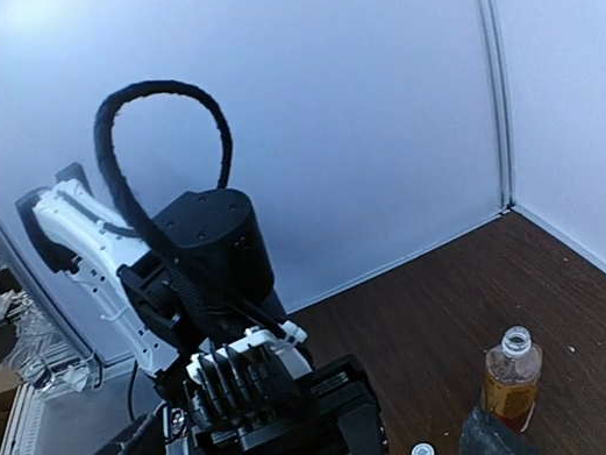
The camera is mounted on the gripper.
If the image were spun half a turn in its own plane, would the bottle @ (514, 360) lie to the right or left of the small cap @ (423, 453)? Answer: left
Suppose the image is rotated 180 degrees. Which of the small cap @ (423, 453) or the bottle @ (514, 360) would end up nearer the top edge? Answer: the small cap
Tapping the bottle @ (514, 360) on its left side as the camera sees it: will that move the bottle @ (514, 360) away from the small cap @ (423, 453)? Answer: yes
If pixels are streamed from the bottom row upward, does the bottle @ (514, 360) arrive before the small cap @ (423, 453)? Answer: no
